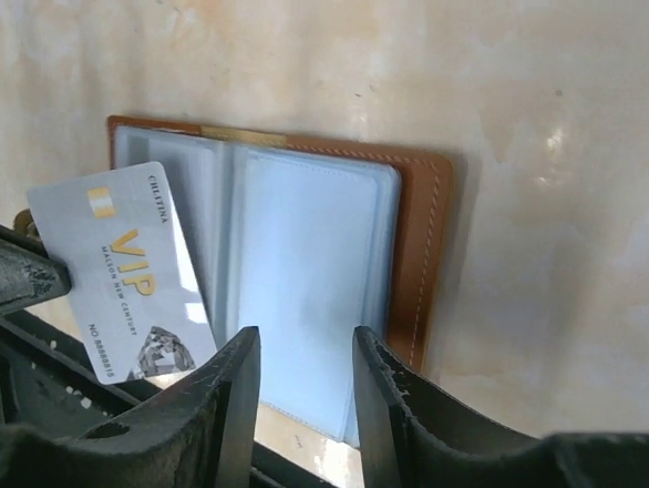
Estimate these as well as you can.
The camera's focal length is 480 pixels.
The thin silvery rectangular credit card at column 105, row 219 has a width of 49mm.
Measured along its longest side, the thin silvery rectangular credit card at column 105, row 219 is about 84mm.
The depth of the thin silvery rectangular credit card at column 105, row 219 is 182mm.
